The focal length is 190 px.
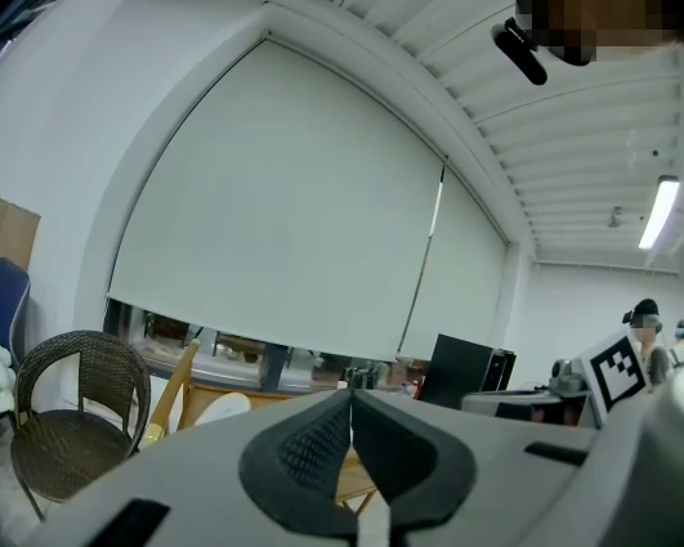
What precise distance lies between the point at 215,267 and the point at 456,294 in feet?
6.36

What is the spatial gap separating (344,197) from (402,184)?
533 mm

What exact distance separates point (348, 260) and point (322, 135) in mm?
788

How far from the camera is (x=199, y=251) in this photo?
78.8 centimetres

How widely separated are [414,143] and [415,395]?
210.4 centimetres

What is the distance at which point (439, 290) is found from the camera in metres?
1.57

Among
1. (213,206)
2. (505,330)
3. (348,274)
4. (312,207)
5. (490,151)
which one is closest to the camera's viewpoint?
(213,206)

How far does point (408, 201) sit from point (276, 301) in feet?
3.84

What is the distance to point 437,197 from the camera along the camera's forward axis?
5.154 ft

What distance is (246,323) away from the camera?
87.7 centimetres

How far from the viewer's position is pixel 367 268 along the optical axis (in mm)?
1208

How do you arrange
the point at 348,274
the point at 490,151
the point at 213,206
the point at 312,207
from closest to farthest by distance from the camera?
the point at 213,206 → the point at 312,207 → the point at 348,274 → the point at 490,151

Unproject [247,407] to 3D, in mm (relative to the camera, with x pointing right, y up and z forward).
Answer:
(-284, -390, 467)

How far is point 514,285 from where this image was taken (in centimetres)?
224.6

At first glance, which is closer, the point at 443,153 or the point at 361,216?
the point at 361,216

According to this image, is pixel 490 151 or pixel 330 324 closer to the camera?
pixel 330 324

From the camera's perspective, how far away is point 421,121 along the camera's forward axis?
1.41 metres

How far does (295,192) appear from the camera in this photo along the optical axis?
3.295ft

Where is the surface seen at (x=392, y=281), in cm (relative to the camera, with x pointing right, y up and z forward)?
(34.4, -5.0, 130.5)

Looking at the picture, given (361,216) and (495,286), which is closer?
(361,216)

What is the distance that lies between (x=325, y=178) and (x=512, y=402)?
3.942 ft

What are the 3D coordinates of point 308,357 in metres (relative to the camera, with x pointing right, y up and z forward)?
(-0.268, -0.653, 1.427)

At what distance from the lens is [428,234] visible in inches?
58.95
